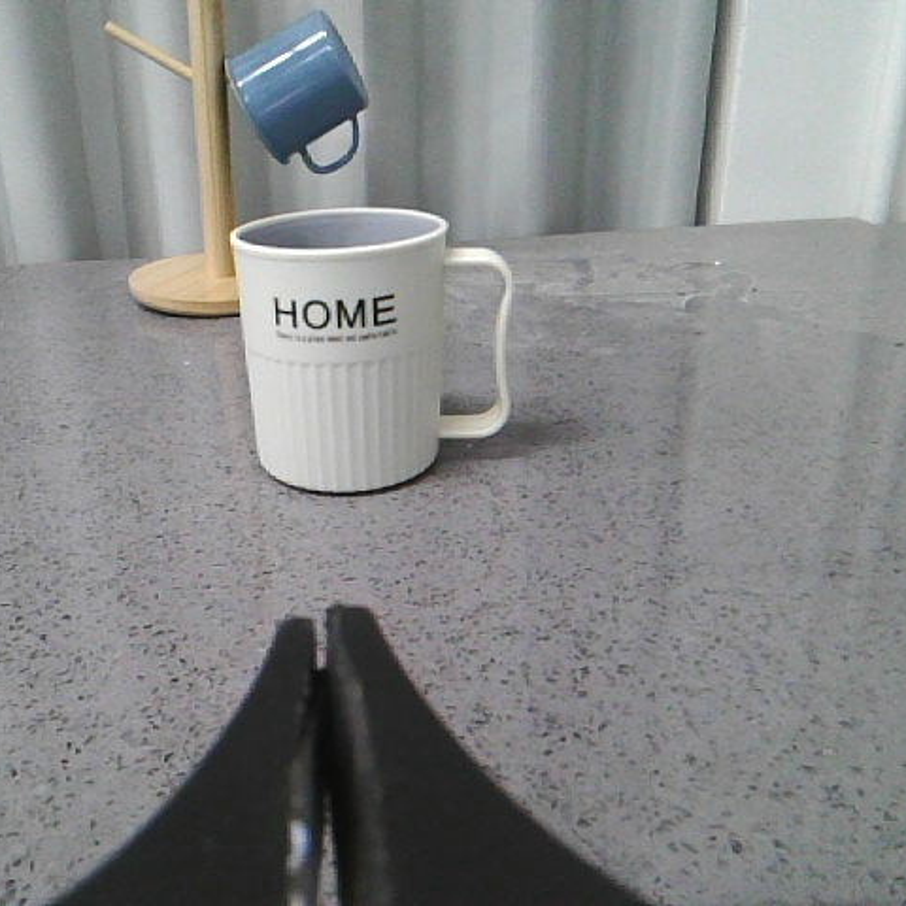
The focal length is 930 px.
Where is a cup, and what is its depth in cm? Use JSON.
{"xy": [342, 287], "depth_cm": 32.7}
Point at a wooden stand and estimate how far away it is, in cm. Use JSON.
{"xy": [185, 284], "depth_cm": 62.8}
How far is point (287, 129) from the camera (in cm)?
58.1
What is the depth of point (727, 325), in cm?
53.3
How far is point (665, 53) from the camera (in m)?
0.738
